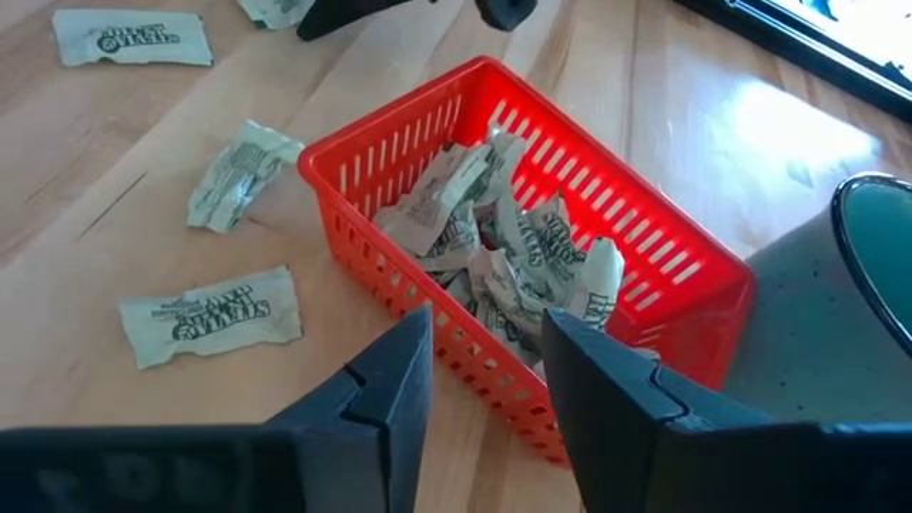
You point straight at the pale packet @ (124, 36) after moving 0.162 metres to the left and 0.075 metres up.
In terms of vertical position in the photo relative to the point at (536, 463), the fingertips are further up.
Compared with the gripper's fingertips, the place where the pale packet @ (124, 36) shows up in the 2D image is higher.
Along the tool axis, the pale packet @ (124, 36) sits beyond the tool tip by 0.138 metres.
